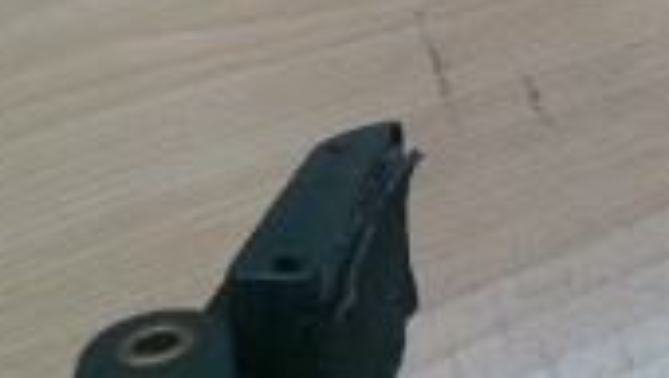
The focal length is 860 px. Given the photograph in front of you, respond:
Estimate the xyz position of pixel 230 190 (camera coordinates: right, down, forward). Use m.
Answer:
(-0.025, 0.000, 0.224)

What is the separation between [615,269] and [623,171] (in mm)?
26

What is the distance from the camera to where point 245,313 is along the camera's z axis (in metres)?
0.076

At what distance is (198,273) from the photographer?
0.709ft

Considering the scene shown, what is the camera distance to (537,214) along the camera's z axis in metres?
0.200

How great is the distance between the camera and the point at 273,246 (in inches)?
3.13

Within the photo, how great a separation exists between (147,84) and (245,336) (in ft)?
0.591

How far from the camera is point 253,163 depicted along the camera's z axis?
22.7cm

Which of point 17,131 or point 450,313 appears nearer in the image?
point 450,313

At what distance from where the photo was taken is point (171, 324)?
0.247 feet

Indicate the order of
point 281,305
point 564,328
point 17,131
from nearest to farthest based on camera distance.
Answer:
point 281,305, point 564,328, point 17,131

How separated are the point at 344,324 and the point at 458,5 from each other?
6.72 inches

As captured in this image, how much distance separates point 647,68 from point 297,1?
0.328 ft

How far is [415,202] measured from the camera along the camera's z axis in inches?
8.24

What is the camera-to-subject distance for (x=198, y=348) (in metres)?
0.072

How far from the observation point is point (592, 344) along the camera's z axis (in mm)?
182

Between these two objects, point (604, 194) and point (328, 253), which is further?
point (604, 194)

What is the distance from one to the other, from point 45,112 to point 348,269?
0.620ft

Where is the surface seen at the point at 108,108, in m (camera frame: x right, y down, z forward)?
(-0.058, -0.022, 0.246)

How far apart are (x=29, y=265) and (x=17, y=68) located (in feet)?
0.204

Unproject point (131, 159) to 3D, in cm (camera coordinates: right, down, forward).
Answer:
(-5.0, -0.8, 23.6)

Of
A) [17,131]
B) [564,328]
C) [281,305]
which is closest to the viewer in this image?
[281,305]

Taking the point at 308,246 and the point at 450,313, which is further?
the point at 450,313
